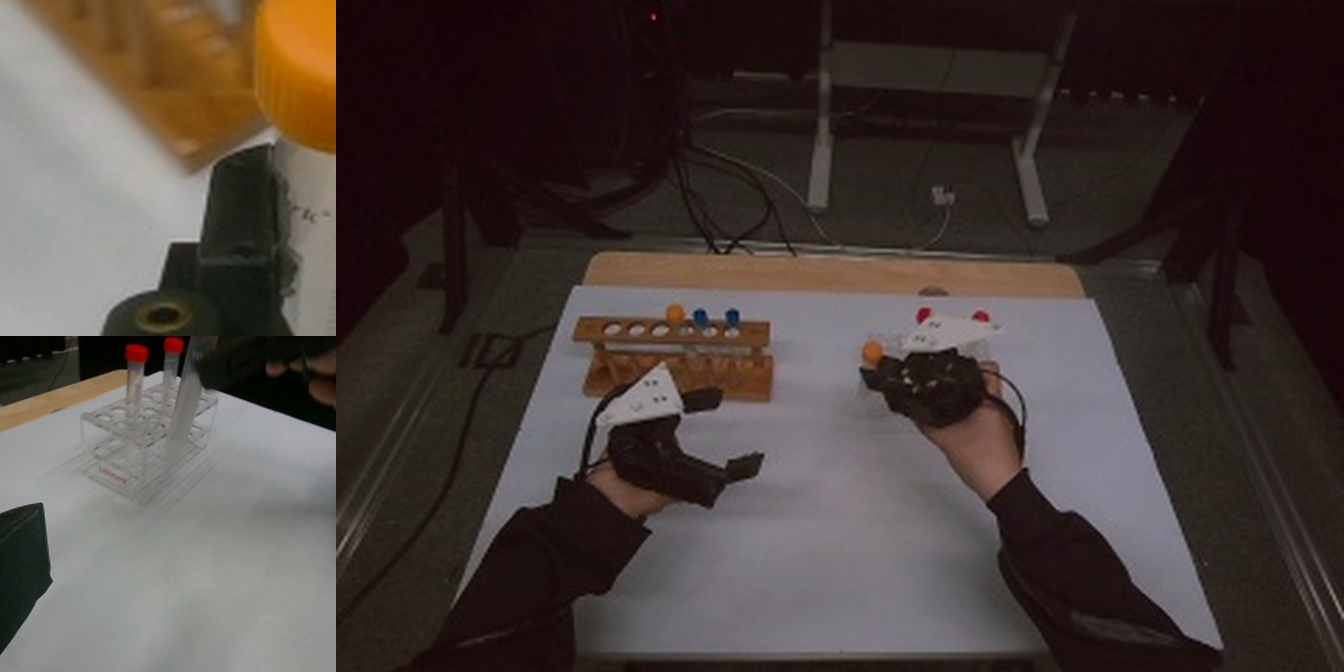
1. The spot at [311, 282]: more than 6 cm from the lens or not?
Yes.
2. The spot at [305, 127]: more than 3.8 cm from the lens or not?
Yes.
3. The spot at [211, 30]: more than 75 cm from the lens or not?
No.
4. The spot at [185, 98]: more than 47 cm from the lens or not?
No.
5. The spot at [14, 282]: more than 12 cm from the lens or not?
Yes.
